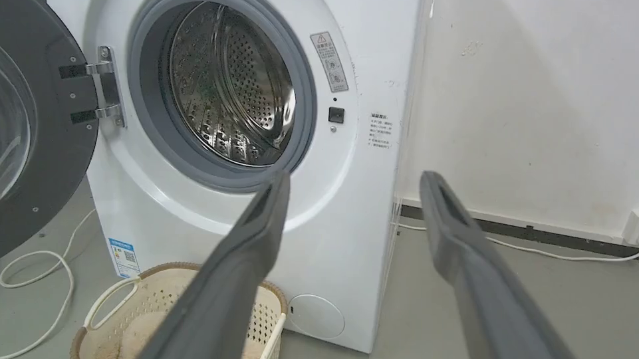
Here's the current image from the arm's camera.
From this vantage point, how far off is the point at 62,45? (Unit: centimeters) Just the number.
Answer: 50.2
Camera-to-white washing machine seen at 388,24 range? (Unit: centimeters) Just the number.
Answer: 37.4
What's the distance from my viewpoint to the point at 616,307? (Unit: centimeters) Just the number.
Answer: 74.3
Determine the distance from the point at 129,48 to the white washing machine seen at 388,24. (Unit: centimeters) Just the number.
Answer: 43.2
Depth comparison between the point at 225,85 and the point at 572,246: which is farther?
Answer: point at 572,246
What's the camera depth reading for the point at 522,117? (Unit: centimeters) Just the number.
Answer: 83.6
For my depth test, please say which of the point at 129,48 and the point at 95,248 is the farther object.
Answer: point at 95,248
